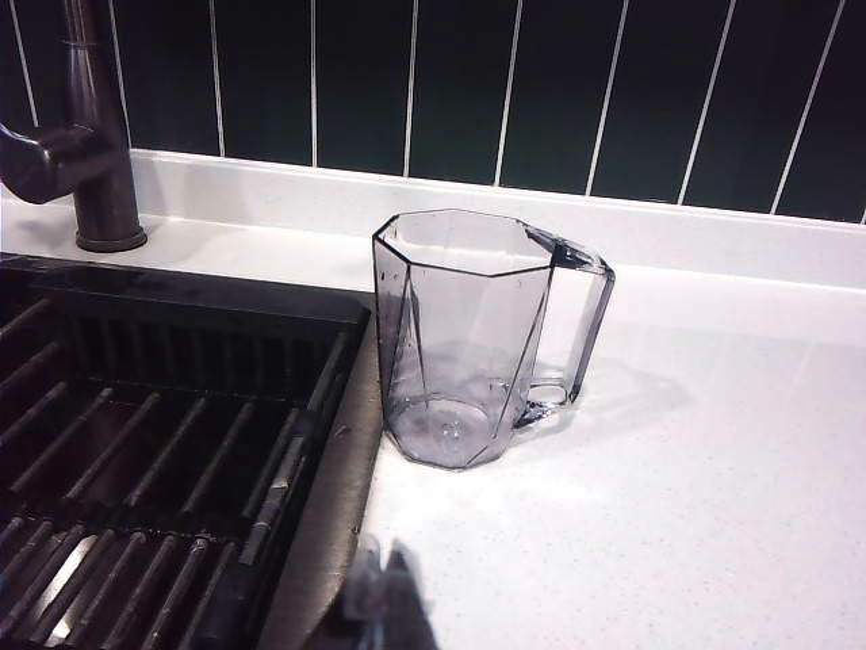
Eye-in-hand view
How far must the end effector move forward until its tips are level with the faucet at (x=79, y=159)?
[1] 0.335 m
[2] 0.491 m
1
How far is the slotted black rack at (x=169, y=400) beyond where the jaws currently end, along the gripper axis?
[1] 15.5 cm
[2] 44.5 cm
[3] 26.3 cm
3
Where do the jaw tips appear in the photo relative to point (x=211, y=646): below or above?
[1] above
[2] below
1
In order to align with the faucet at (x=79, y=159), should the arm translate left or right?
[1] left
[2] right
1
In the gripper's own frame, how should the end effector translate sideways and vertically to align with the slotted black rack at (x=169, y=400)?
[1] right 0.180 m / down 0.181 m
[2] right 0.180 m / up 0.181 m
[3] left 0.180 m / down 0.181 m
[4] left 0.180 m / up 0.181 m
3
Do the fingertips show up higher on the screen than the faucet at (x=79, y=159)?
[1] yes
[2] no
2
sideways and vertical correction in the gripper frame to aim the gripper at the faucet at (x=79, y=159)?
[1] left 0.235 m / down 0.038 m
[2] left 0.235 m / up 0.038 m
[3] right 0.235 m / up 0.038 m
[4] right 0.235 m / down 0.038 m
1
